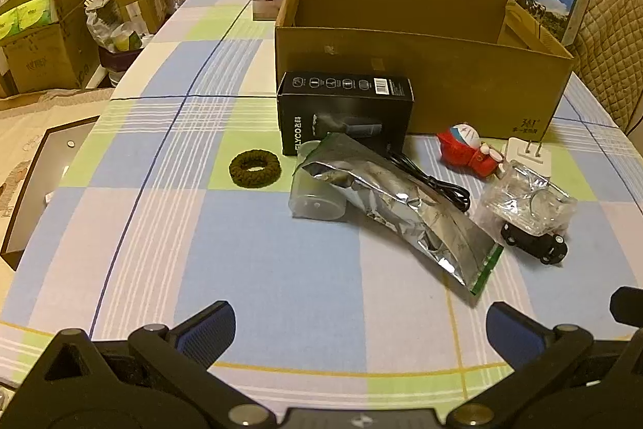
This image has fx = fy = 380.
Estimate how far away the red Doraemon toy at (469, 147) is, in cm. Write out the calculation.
True size ≈ 3.9 cm
Endpoints: (454, 165), (479, 138)
Size in the image = sqrt((479 - 454)^2 + (165 - 138)^2) = 37 px
Distance = focal length * true size / size in the image = 380 * 3.9 / 37 = 40.1 cm
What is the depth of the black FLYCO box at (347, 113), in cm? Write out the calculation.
True size ≈ 12.7 cm
Endpoints: (278, 113), (410, 113)
Size in the image = 410 - 278 = 132 px
Distance = focal length * true size / size in the image = 380 * 12.7 / 132 = 36.6 cm
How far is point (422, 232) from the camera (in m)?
0.293
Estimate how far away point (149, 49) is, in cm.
53.7
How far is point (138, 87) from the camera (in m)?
0.465
